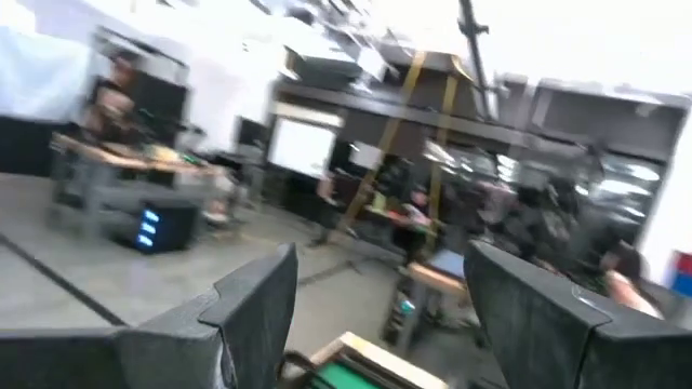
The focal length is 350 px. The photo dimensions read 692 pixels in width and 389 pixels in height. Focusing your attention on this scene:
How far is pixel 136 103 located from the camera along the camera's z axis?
3459 millimetres

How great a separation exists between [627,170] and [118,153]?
218.86 inches

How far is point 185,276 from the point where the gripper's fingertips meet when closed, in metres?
3.352

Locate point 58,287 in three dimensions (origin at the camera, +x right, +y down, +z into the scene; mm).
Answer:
(-1970, 610, 2354)

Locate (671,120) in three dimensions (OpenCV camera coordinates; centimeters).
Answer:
(380.6, -91.7, 407.5)

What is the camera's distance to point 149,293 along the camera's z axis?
261.7 centimetres

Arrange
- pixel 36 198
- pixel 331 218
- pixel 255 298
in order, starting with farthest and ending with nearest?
pixel 331 218, pixel 36 198, pixel 255 298

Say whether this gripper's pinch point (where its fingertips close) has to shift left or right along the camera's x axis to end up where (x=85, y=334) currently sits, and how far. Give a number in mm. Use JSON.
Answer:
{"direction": "left", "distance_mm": 37}

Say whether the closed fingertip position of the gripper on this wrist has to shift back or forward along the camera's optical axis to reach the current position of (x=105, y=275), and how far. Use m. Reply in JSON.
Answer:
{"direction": "forward", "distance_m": 2.588}

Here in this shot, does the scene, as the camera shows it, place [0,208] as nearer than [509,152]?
Yes

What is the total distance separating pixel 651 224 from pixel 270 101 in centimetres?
546.7

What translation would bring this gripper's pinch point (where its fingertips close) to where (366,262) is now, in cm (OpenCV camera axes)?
(23.7, 88.4, 486.6)

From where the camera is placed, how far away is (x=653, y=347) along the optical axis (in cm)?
4.8

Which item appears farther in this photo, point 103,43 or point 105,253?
point 103,43

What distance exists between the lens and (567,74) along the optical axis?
181.75 inches

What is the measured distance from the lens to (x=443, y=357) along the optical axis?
107.03 inches

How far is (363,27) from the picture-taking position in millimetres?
4794

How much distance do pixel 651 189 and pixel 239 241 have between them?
16.294 ft

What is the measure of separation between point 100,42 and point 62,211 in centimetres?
221.3

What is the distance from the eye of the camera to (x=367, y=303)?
3555 mm

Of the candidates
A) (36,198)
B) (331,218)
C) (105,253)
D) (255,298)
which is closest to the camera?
(255,298)

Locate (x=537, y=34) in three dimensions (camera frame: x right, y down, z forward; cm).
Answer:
(227.9, -198.0, 417.3)

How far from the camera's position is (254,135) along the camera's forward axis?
532.2 cm

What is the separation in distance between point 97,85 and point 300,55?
3135 mm

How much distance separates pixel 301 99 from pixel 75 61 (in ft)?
9.954

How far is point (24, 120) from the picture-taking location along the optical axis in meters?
3.936

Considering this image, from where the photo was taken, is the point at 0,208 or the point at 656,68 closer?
the point at 0,208
